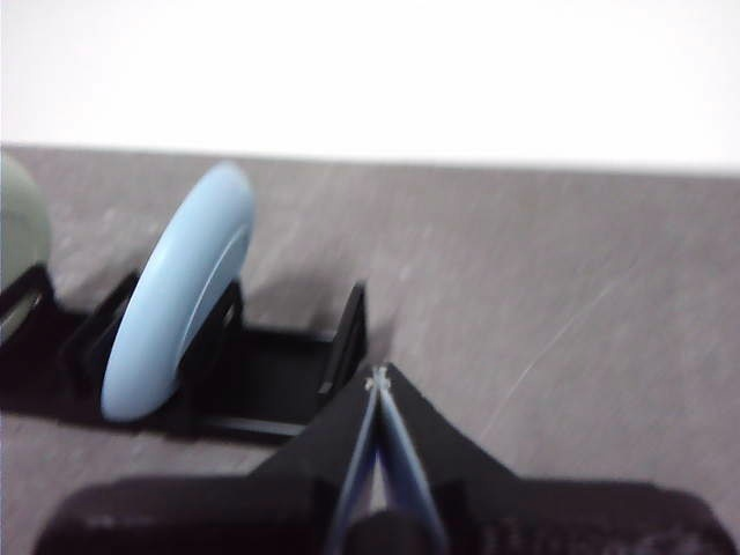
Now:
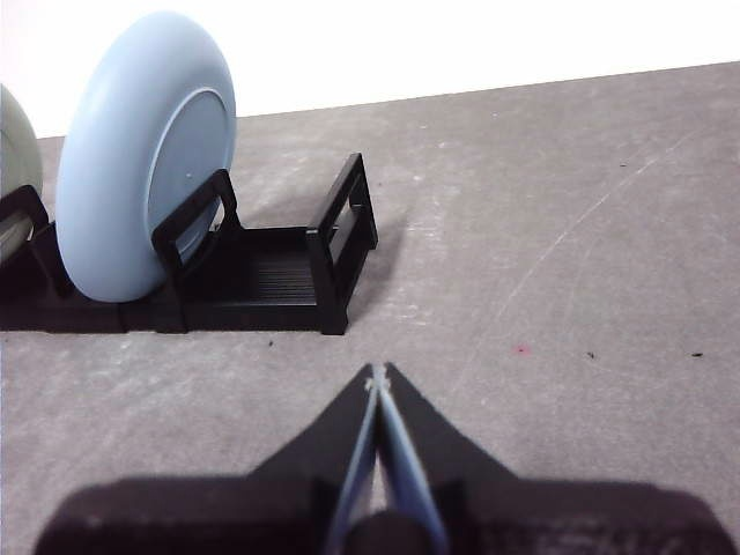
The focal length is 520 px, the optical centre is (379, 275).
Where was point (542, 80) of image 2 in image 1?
[521, 161]
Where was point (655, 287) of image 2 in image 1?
[604, 437]
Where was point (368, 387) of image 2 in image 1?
on the gripper
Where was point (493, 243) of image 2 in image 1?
[472, 365]
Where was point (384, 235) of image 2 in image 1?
[374, 339]
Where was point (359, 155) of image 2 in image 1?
[362, 283]
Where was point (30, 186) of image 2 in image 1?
[41, 266]
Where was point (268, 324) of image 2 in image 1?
[273, 440]
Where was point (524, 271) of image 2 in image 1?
[498, 403]
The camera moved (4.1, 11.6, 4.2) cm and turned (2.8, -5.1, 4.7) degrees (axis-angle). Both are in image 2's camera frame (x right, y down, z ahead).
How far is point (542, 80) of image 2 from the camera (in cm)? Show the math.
Match in image 1: (521, 161)
Lens distortion: small
Corrected for the turn = (521, 161) rotated by (-2.8, 5.1, -4.7) degrees = (561, 171)
Disparity in y = 171 - 80 = 91 px
Pixels from centre = 171 - 275 = -104 px
Depth = (focal length · move down - pixels from centre · move ahead) / disparity = (520 · 11.6 - (-104) · 4.2) / 91 = (6032 - (-436.8)) / 91 = 6468.8 / 91 = 71.1 cm
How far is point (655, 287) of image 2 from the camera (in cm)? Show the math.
Match in image 1: (604, 437)
Lens distortion: small
Corrected for the turn = (604, 437) rotated by (-2.8, 5.1, -4.7) degrees = (680, 451)
Disparity in y = 451 - 287 = 164 px
Pixels from centre = 451 - 275 = 176 px
Depth = (focal length · move down - pixels from centre · move ahead) / disparity = (520 · 11.6 - 176 · 4.2) / 164 = (6032 - 739.2) / 164 = 5292.8 / 164 = 32.3 cm
